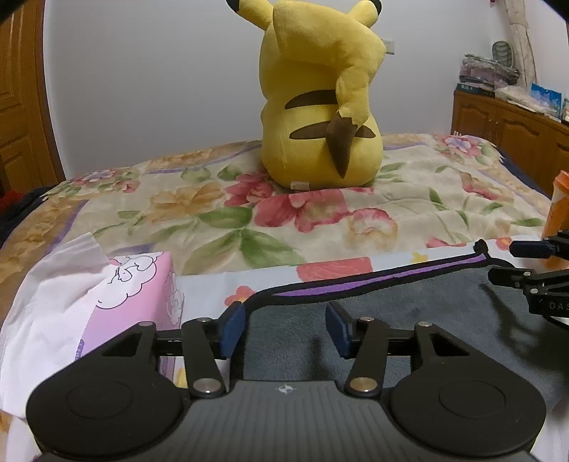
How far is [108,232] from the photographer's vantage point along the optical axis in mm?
357

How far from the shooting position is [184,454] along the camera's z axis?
0.035 metres

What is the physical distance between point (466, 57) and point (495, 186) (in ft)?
4.533

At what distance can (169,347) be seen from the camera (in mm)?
88

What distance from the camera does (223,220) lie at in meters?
0.378

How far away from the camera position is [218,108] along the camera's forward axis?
47.42 inches

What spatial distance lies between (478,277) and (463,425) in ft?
0.791

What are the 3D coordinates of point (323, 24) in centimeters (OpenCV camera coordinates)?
(5.4, -33.0, 28.7)

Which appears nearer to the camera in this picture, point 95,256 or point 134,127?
point 95,256

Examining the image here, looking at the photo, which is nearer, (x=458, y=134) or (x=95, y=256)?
(x=95, y=256)

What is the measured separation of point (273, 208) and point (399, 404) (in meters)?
0.358

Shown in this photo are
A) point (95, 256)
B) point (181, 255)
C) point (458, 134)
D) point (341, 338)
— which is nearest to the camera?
point (341, 338)

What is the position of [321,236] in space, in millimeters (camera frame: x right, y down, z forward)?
(44, -13, 341)

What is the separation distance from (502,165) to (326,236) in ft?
2.426

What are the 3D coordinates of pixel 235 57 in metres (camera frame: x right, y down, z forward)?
(-0.258, -0.949, 1.061)

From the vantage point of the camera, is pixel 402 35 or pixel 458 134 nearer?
pixel 402 35

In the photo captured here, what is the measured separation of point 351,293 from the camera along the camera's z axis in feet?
0.708

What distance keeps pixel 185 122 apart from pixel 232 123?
0.838ft

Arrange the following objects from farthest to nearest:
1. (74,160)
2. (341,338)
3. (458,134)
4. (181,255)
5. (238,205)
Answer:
(458,134) > (74,160) > (238,205) > (181,255) > (341,338)

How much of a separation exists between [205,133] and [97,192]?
3.076 feet

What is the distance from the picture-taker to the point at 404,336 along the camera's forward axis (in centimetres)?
9.2

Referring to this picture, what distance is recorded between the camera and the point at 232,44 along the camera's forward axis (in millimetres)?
1017

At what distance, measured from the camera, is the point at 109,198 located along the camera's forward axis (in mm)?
447
